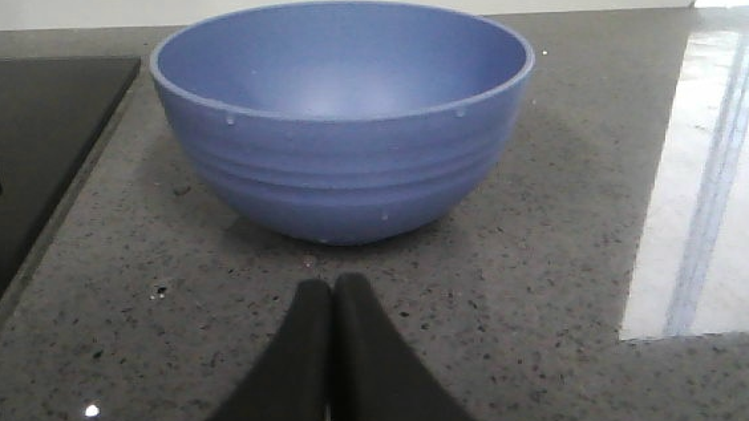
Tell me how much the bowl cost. Can't tell from the photo
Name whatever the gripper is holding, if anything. Nothing
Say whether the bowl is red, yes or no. No, the bowl is blue.
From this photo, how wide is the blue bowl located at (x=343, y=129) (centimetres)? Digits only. 12
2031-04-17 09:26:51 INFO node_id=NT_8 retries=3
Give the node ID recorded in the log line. NT_8
